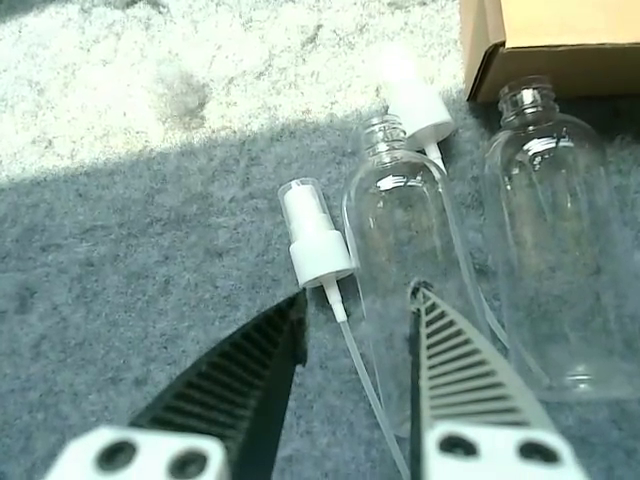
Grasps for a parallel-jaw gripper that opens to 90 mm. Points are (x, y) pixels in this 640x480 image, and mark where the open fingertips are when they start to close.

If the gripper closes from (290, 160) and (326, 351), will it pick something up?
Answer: Yes

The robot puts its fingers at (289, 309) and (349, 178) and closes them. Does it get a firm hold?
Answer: No

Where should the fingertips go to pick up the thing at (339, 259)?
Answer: [[269, 189], [375, 315]]

